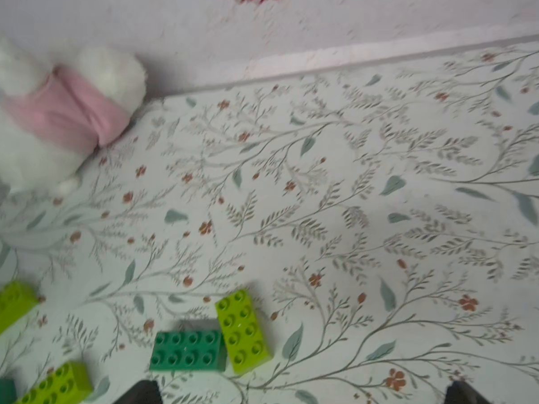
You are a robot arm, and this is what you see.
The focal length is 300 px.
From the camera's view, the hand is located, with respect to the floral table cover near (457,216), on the left.
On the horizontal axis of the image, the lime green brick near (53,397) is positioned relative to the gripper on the left.
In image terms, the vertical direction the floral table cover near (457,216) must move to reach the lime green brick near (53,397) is down.
